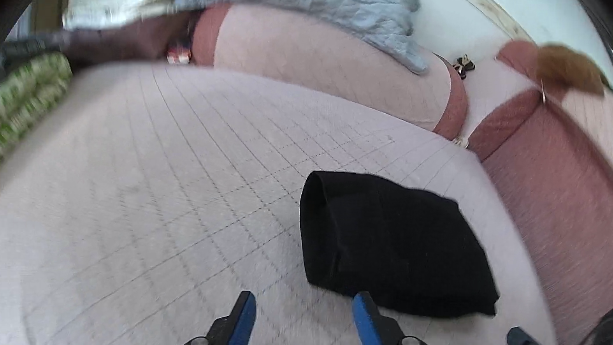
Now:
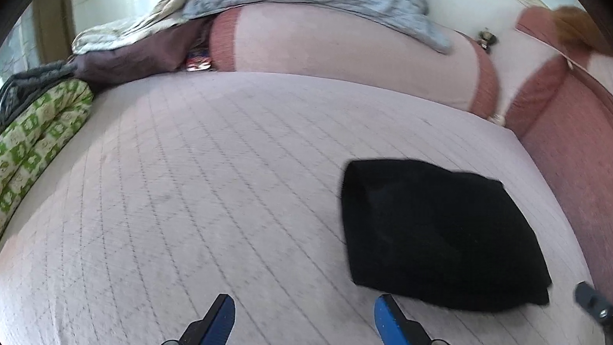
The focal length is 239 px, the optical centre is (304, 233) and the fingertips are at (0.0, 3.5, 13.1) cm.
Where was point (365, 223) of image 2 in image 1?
[323, 230]
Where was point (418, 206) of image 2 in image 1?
[374, 218]
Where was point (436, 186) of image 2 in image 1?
[392, 201]
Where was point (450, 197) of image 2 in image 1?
[405, 213]
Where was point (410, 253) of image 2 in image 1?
[363, 260]
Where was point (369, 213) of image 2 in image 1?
[328, 221]
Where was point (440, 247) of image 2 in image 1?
[392, 257]
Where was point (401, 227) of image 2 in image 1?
[357, 236]
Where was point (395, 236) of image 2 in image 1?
[350, 244]
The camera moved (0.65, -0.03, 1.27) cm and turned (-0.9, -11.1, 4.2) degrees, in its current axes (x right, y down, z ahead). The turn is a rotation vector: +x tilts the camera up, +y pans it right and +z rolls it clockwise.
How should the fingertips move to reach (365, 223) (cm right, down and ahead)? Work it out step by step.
Same point in image 1: (323, 230)
Lens distortion: small
Corrected for the turn = (323, 230) rotated by (0.9, 11.1, -4.2) degrees = (370, 223)
Shift in x = 370 - 365 = 5 px, too small to triangulate
Estimated depth ≈ 16.5 cm
Right of the camera = (x - centre x) × depth / focal length = (365 - 304) × 16.5 / 239 = 4.2 cm
Down from the camera = (y - centre y) × depth / focal length = (223 - 233) × 16.5 / 239 = -0.7 cm
From the fingertips = (right, down, depth) - fingertips = (4.2, -0.7, 16.5) - (0.0, 3.5, 13.1) = (4.2, -4.2, 3.4) cm
Is that point where the fingertips would close? no
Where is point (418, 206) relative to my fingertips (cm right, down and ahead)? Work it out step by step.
Same point in image 1: (374, 218)
Lens distortion: small
Corrected for the turn = (374, 218) rotated by (0.9, 11.1, -4.2) degrees = (427, 206)
Shift in x = 427 - 418 = 9 px, too small to triangulate
Estimated depth ≈ 16.5 cm
Right of the camera ≈ 8.6 cm
Down from the camera ≈ -2.1 cm
From the fingertips = (right, down, depth) - fingertips = (8.6, -2.1, 16.5) - (0.0, 3.5, 13.1) = (8.6, -5.6, 3.4) cm
Is that point where the fingertips would close? no
